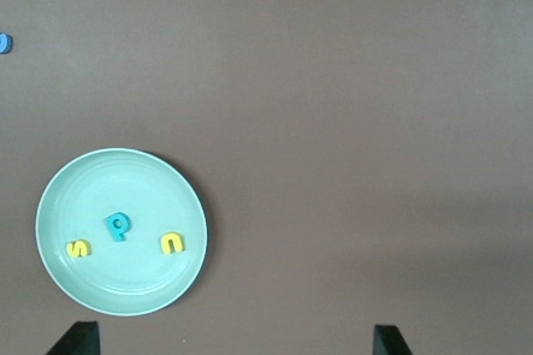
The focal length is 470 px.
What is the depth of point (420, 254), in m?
0.554
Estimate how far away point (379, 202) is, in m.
0.547
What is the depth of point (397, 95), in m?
0.531
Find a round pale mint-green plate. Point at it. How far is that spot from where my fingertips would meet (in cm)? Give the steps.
Where the fingertips would meet: at (240, 335), depth ≈ 16.4 cm
Round pale mint-green plate: at (128, 277), depth ≈ 56.3 cm
Forward = object depth − fingertip depth = 56.3 − 16.4 = 39.9 cm
Right of the fingertips ≈ -16.3 cm
Down from the fingertips ≈ 7.6 cm
Distance = √(forward² + right² + down²) = √(39.9² + (-16.3)² + 7.6²) = 43.8 cm
